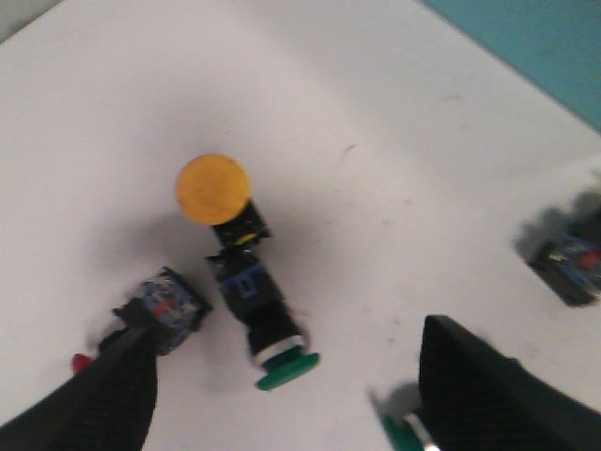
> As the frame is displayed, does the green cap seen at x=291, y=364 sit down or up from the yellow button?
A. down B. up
A
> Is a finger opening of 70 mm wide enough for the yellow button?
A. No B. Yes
B
